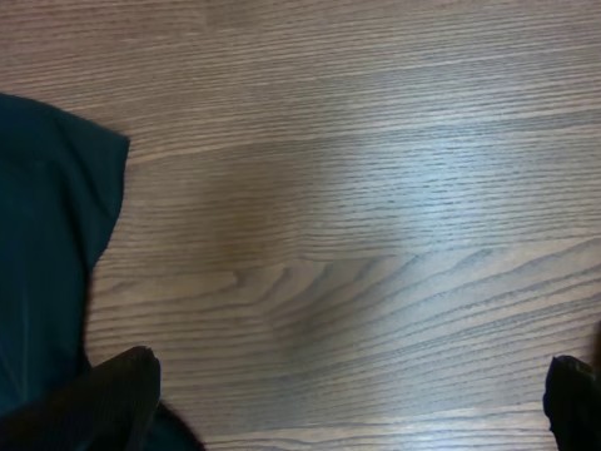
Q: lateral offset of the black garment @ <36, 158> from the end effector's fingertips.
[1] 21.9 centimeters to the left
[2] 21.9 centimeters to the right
1
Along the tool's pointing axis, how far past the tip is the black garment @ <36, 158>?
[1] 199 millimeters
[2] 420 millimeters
1
